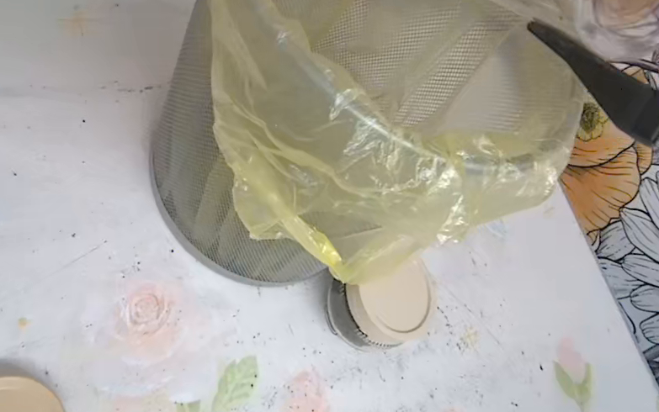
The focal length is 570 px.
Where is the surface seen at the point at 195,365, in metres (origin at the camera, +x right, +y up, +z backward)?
(-0.106, -0.115, -0.462)

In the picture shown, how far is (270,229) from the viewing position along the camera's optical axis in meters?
0.328

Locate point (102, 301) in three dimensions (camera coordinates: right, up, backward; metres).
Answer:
(-0.175, -0.066, -0.446)

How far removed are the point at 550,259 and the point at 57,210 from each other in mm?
551

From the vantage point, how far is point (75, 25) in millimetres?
522

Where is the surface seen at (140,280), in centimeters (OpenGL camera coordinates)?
(-15.3, -5.4, -46.6)

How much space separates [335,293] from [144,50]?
28.7 centimetres

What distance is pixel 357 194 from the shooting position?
0.275m

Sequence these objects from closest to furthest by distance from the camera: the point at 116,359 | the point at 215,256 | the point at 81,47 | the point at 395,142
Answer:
the point at 395,142 < the point at 116,359 < the point at 215,256 < the point at 81,47

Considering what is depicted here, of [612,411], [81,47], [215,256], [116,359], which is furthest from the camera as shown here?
[612,411]

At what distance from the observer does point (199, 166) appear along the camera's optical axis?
41.2cm

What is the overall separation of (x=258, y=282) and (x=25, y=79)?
0.853 feet

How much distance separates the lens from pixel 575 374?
650mm

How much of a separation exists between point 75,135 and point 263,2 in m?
0.295

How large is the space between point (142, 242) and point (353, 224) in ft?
0.801

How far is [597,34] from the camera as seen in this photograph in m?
0.265

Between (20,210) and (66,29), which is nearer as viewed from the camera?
(20,210)

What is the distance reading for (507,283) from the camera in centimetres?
65.4

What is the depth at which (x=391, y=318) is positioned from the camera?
475 mm

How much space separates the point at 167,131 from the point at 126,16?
0.595ft

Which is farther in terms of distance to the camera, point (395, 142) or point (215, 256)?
point (215, 256)

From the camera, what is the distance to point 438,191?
26.6 centimetres

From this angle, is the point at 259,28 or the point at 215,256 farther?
the point at 215,256
